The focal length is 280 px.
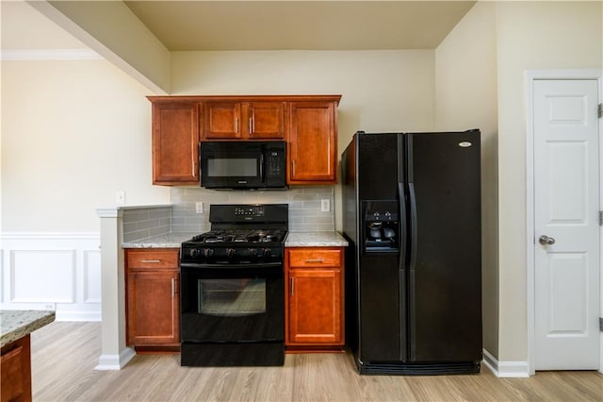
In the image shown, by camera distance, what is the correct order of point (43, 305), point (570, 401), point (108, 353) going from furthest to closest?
1. point (43, 305)
2. point (108, 353)
3. point (570, 401)

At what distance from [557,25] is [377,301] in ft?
7.67

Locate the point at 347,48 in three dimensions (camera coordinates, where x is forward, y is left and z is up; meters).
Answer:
(2.83, -0.47, 1.55)

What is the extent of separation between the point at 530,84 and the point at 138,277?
325 centimetres

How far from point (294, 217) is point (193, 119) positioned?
1333 mm

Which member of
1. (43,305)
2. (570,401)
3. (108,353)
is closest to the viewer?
(570,401)

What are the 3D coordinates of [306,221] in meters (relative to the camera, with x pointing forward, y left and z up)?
(2.87, -0.05, -0.21)

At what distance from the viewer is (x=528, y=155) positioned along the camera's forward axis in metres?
1.97

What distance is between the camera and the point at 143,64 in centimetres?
243

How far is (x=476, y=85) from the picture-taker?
221cm

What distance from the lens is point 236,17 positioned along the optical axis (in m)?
2.32

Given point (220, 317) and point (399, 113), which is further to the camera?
point (399, 113)

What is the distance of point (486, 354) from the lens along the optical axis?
83.6 inches

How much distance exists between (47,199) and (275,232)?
247 cm

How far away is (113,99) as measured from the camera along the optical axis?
114 inches

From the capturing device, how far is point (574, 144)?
198 cm

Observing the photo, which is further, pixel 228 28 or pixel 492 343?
pixel 228 28

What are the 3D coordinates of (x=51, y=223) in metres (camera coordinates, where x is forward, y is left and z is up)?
(2.92, 2.63, -0.23)

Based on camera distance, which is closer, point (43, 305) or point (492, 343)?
point (492, 343)

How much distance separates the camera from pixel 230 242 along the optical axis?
84.7 inches

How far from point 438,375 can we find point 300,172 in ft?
6.19

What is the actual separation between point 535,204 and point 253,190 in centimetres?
228

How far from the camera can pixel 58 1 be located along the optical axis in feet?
5.34
